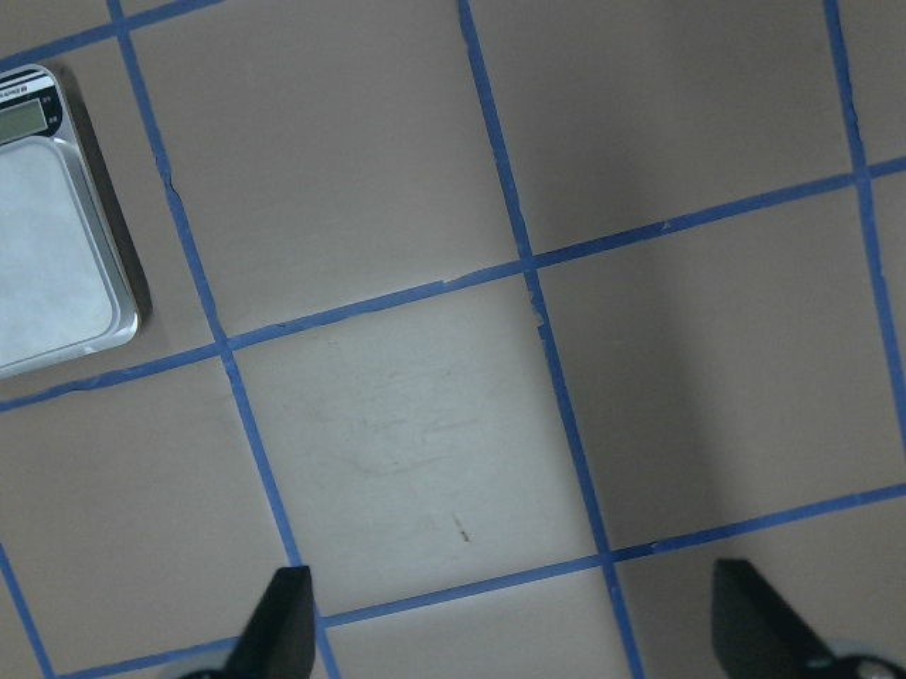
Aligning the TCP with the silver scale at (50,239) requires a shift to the left.
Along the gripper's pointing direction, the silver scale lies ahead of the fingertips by 12.1 inches.
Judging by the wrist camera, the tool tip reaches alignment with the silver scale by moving up.
